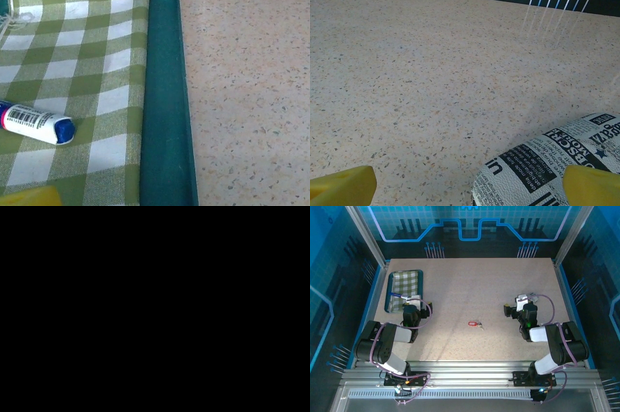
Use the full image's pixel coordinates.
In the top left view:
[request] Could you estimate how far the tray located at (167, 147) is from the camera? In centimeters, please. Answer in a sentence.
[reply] From the lens, the tray located at (167, 147) is about 19 cm away.
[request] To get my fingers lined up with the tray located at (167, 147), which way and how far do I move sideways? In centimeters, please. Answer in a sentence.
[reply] Laterally, the tray located at (167, 147) lies away from the gripper tips by 2 cm to the left.
